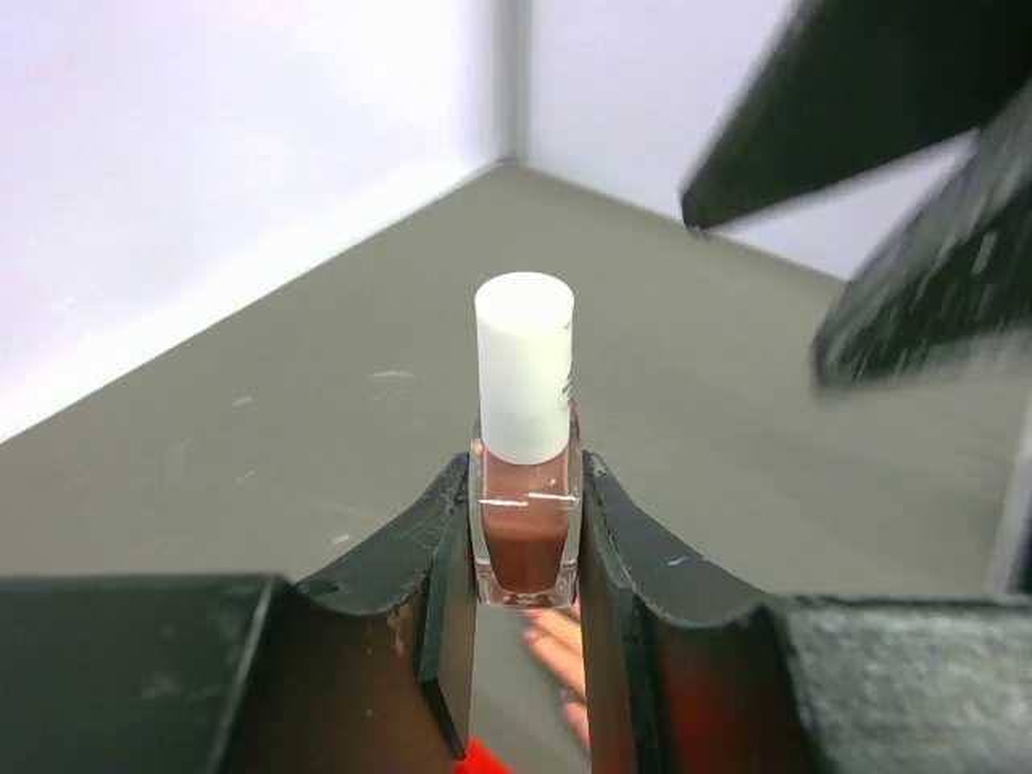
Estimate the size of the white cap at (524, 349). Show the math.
True span ≈ 3.2 cm
Edge pixels: (524, 273), (524, 463)
Span in pixels = 463 - 273 = 190 px
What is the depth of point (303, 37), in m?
0.63
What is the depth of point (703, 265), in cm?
74.6
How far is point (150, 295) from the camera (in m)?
0.62
